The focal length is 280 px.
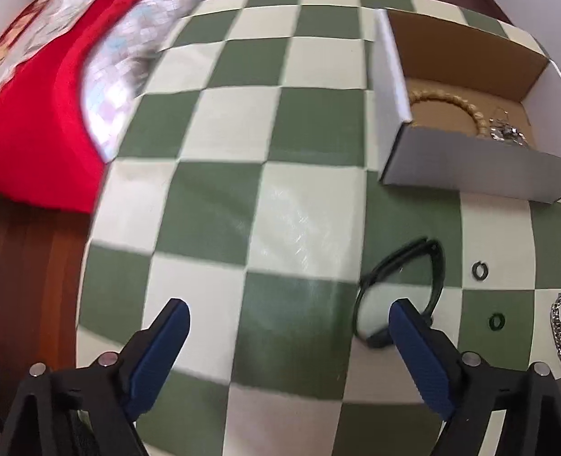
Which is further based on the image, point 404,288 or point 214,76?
point 214,76

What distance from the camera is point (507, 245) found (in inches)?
6.40

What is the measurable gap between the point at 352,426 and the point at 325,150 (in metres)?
0.200

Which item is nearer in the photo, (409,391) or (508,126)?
(409,391)

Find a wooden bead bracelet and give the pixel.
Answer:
(445,106)

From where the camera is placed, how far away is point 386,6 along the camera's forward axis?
0.253 metres

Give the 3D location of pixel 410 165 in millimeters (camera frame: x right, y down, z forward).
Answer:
(82, -40, 159)

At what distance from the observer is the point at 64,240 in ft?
2.474

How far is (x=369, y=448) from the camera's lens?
0.456 ft

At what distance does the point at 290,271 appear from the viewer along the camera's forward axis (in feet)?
0.598

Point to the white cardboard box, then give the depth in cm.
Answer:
[486,170], 14.5 cm

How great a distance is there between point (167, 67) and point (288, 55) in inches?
5.46

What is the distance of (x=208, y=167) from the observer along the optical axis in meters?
0.214

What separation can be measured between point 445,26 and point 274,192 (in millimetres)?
199

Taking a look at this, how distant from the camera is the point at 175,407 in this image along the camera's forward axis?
0.538ft

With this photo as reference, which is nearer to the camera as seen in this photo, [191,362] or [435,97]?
[191,362]

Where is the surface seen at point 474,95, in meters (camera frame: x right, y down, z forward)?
(0.187, -0.128, 0.199)

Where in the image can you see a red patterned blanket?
[27, 120]

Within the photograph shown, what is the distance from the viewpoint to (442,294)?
16.3 centimetres

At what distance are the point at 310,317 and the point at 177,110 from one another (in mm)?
216

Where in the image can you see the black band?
(404,283)
